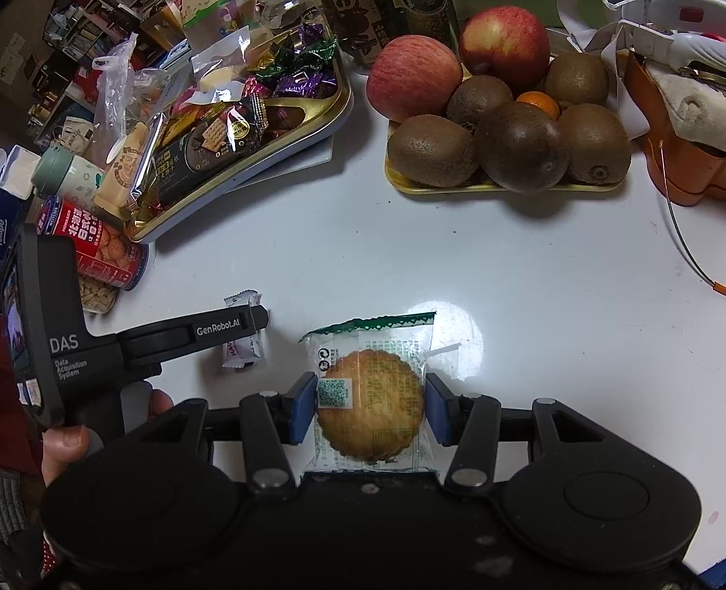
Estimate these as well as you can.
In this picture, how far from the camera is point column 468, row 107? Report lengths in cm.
20.4
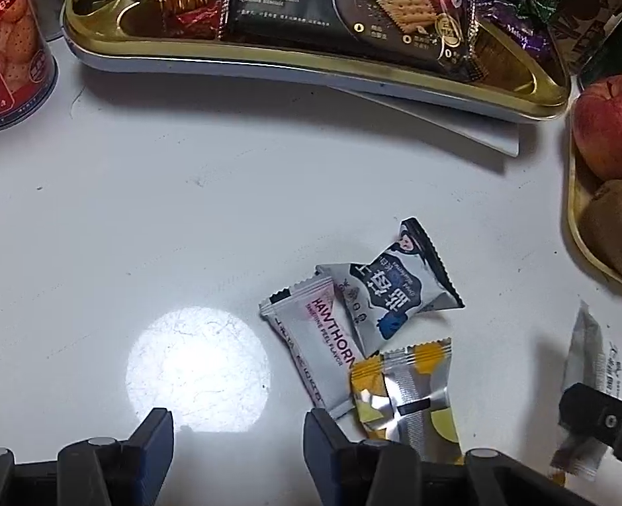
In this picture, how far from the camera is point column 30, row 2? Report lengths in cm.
21.2
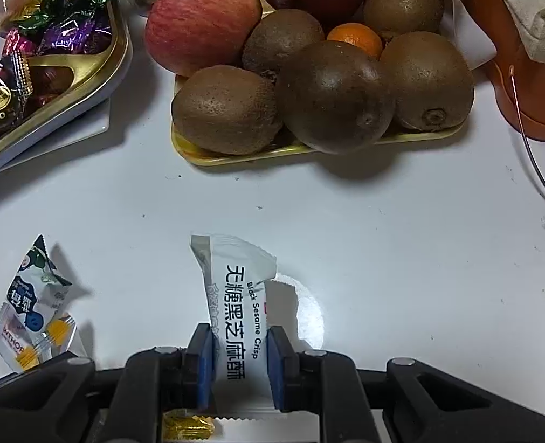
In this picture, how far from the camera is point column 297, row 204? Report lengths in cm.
23.3
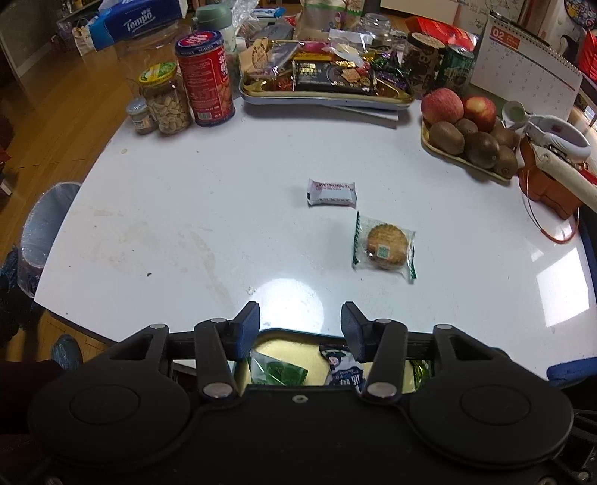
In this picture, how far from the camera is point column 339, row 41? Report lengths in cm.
42.2
